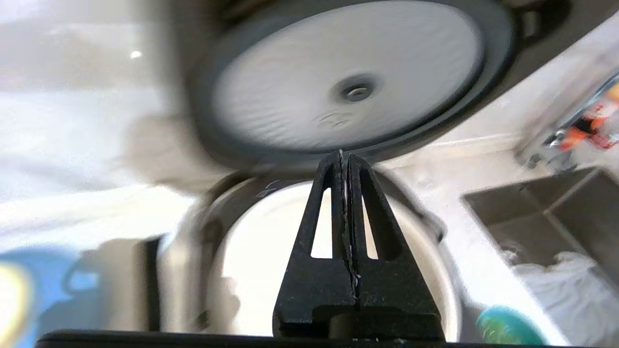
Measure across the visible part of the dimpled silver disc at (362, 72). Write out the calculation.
Real size ≈ 19.7 cm
Opposite edges: (214, 107), (482, 45)
Apparent size = √((482 − 214)² + (107 − 45)²) = 275 px
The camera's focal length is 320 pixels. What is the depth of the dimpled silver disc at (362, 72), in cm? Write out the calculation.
Distance = focal length × real size / apparent size = 320 × 19.7 / 275 = 22.9 cm
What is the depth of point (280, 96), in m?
0.24
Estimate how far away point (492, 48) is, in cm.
22.2
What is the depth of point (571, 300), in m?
0.79
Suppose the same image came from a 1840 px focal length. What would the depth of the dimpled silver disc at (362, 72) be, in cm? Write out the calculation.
Distance = focal length × real size / apparent size = 1840 × 19.7 / 275 = 131.8 cm
